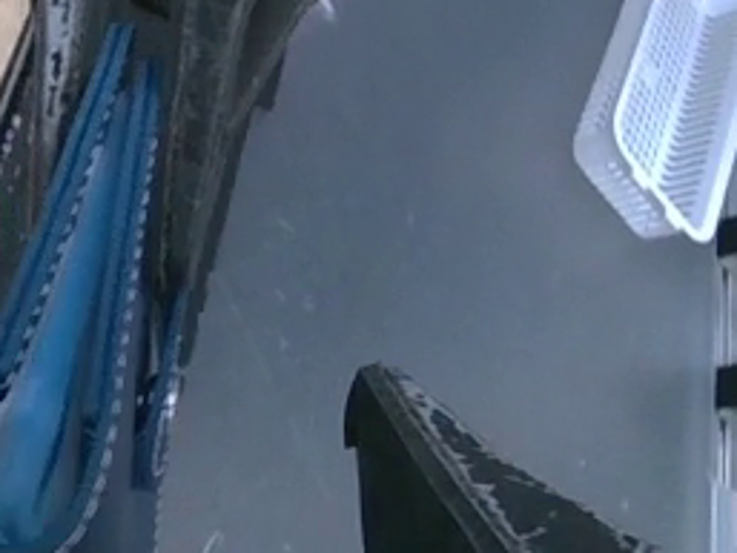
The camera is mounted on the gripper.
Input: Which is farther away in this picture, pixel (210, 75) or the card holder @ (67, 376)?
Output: Pixel (210, 75)
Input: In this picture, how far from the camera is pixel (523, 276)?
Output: Approximately 28.2 inches
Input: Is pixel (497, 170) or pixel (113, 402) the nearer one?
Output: Pixel (113, 402)
